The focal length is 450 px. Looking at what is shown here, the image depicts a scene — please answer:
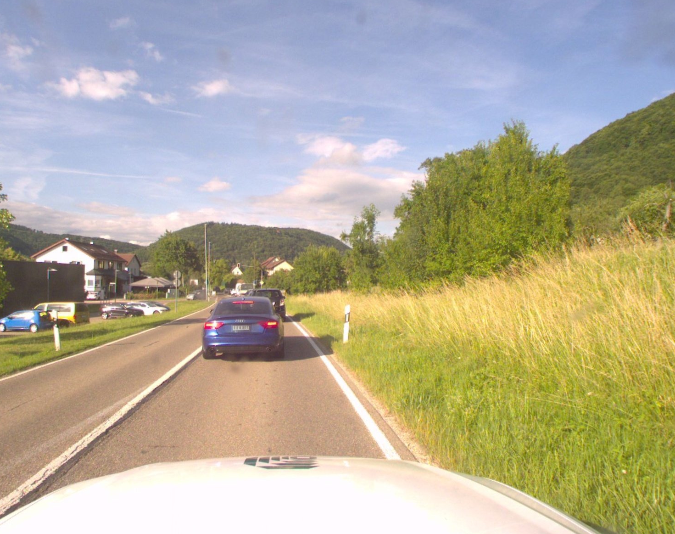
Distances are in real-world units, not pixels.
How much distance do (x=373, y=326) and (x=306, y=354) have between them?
4.45 metres

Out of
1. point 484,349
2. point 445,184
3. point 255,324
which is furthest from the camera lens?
point 445,184

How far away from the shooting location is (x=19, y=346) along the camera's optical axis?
13.6m

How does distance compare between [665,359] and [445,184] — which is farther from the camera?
[445,184]

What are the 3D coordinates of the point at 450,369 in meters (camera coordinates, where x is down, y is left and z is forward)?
(1.58, -1.70, 7.13)

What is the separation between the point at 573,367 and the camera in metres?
5.73

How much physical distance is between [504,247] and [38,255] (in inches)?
3183

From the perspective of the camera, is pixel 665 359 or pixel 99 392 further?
pixel 99 392

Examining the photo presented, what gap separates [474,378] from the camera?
20.8 ft

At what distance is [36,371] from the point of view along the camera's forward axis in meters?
7.76

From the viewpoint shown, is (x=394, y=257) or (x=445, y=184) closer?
(x=445, y=184)

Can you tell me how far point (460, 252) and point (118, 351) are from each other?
12.5m

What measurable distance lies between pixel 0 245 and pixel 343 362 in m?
15.0

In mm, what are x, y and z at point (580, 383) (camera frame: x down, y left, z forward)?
(1280, -2634, 5314)

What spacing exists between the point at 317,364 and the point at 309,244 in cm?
4578

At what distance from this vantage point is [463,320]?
9948 mm

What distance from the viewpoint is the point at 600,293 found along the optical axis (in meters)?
9.01

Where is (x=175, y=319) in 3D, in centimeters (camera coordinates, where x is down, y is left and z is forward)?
(282, 883, 2294)

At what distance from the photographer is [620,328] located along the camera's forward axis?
213 inches

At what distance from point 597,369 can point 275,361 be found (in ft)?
18.8

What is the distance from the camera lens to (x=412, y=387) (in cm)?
619

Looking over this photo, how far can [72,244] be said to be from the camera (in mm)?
71927

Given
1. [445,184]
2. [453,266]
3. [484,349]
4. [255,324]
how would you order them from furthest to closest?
[445,184] > [453,266] > [255,324] > [484,349]
